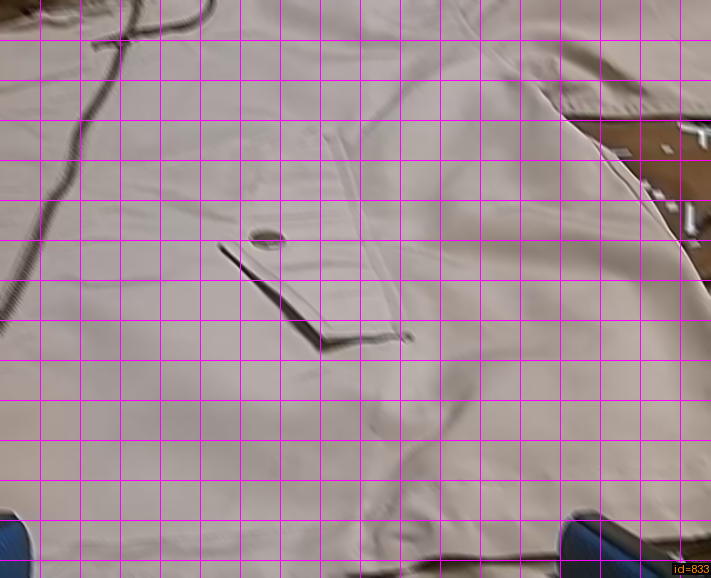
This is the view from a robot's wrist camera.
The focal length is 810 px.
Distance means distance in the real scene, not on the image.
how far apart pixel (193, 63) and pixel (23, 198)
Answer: 150 millimeters
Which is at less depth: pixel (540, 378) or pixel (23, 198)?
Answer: Pixel (540, 378)
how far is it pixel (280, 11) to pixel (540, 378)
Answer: 366 millimeters
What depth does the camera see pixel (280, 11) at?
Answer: 533 millimeters
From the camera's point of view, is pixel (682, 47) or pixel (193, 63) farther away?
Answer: Pixel (193, 63)
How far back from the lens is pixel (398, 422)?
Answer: 263 millimeters
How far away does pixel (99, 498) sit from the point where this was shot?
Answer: 256 millimeters
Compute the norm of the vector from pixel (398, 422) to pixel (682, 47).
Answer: 304 millimeters
